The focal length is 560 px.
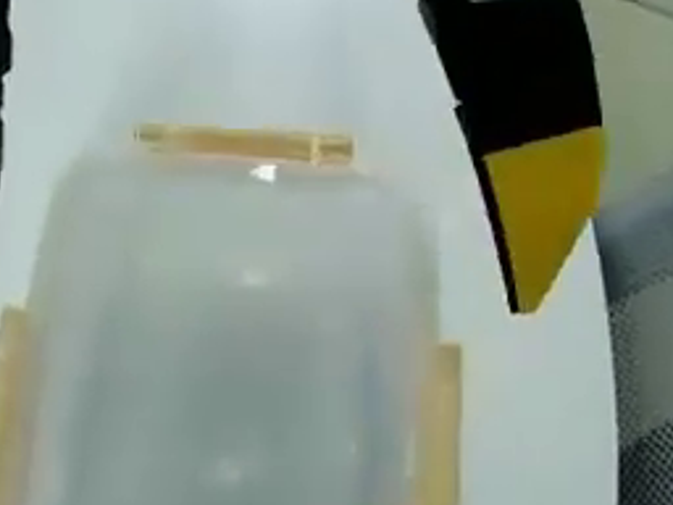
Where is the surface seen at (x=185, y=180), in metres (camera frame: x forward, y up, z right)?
(0.232, 0.032, -0.064)

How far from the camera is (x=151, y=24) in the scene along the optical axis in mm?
275

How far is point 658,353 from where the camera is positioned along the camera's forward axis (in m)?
0.234

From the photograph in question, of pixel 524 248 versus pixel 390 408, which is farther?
pixel 390 408

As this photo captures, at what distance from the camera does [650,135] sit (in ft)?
4.752

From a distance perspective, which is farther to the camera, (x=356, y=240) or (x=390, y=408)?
(x=356, y=240)

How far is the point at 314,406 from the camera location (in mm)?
197

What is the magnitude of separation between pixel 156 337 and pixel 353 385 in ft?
0.250

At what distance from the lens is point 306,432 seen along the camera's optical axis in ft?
0.632

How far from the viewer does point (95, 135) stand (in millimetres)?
238

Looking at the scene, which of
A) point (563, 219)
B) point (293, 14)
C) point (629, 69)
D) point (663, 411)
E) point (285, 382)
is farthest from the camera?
point (629, 69)

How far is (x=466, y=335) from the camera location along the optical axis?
21.8 centimetres

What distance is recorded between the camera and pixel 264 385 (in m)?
0.198

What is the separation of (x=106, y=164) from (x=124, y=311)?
0.236ft

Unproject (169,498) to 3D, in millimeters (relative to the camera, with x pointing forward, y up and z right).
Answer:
(175, -86, -57)

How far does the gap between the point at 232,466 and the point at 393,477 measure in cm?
5.8

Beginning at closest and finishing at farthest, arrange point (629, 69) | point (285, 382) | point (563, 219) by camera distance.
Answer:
point (563, 219) → point (285, 382) → point (629, 69)

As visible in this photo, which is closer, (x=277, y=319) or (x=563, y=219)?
(x=563, y=219)

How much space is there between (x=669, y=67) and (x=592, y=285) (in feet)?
6.289

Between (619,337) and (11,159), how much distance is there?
30.9cm

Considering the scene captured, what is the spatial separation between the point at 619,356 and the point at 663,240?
2.43 inches

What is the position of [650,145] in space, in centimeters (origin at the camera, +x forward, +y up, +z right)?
(142.5, 32.4, 92.9)

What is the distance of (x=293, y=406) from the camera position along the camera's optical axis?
19.6 cm
